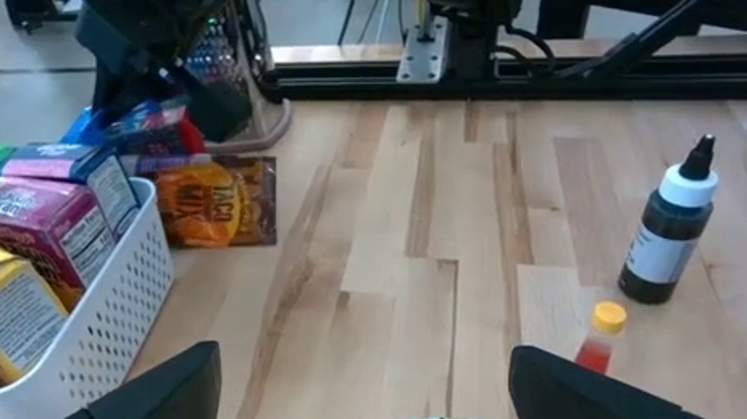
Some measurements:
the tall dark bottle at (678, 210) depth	0.310 m
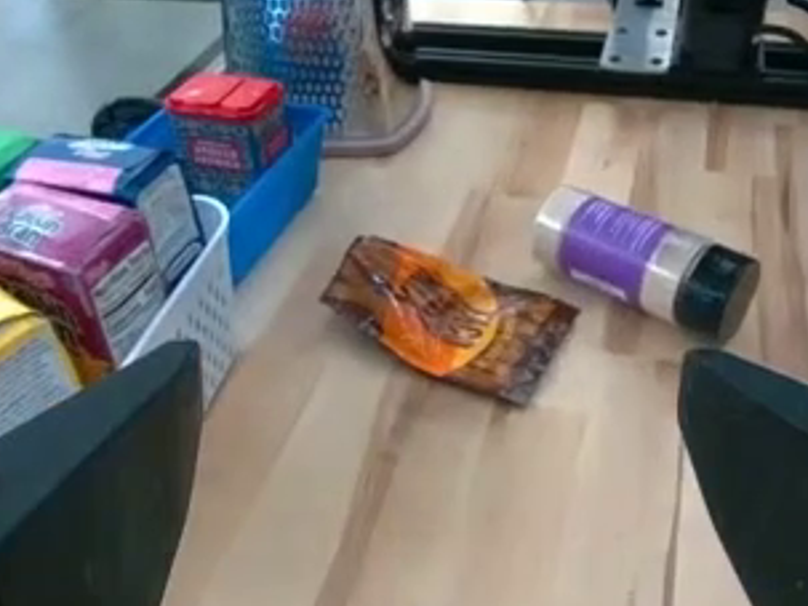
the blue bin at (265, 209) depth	0.515 m
